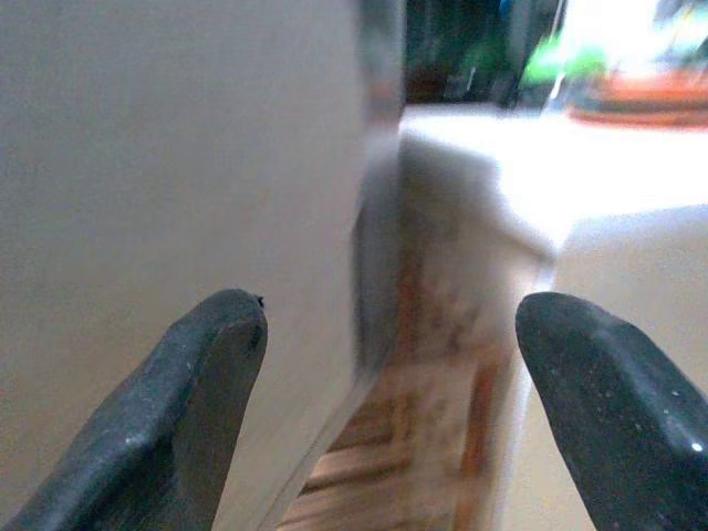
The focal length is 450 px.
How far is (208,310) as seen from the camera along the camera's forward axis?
0.266 ft

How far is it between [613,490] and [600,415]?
0.039 feet

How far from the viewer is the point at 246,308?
0.088m

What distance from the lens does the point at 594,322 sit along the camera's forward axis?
76mm

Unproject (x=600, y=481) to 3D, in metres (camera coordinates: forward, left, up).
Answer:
(0.073, -0.039, -0.035)

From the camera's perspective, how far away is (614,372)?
66mm

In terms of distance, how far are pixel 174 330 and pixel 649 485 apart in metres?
0.074

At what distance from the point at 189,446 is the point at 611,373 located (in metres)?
0.062

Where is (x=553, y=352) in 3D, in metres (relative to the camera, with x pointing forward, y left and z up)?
(0.084, -0.036, -0.017)

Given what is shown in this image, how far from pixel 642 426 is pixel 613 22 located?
103.0 cm

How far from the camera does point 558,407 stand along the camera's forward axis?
0.278ft

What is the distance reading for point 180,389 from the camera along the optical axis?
0.062 meters

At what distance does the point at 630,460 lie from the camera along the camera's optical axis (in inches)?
2.52

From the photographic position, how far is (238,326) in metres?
0.082

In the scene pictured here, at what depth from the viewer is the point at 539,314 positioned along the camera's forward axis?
92 millimetres

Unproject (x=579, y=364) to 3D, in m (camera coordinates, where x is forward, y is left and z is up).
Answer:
(0.075, -0.037, -0.017)

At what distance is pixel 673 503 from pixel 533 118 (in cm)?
88.8

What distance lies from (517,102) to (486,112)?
0.274 feet
